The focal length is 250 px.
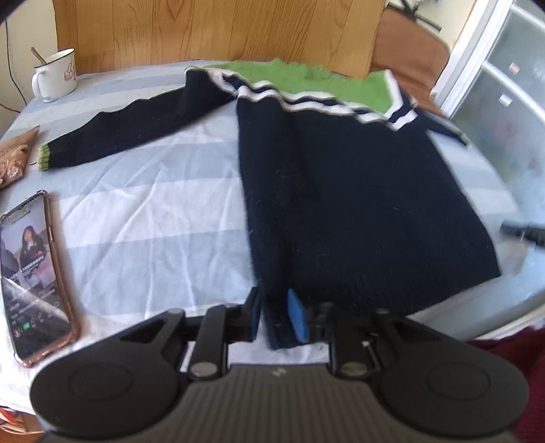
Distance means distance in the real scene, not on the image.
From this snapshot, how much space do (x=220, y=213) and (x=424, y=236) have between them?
0.21 metres

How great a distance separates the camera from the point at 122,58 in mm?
384

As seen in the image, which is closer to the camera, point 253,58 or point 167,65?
point 167,65

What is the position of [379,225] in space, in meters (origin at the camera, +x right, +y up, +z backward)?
(0.102, 0.008, -0.242)

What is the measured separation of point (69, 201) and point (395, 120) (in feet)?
1.69

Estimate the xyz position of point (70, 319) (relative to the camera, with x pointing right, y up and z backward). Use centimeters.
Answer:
(-15.6, -6.4, -13.4)

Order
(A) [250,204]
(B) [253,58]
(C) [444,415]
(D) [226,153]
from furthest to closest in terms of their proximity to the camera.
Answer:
(B) [253,58], (D) [226,153], (A) [250,204], (C) [444,415]

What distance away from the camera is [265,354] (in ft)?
0.52

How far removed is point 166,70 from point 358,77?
0.49 m

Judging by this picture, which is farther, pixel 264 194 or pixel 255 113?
pixel 255 113

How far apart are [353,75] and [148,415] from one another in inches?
29.64

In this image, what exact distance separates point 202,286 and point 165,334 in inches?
4.45

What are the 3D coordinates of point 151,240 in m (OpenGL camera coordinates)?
(-0.106, -0.006, -0.192)

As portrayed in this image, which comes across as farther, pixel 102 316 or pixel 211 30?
pixel 211 30

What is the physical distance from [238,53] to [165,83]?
0.23 m

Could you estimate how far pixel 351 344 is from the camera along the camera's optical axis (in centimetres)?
7.0

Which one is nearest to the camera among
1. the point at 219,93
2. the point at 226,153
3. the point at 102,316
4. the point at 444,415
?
the point at 444,415

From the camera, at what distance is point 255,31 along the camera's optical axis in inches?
17.55

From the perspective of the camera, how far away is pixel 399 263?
217 mm

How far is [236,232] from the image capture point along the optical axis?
216 mm

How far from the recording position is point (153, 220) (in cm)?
20.2

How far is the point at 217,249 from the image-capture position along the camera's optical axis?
0.668 feet

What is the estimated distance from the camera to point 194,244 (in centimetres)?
20.0
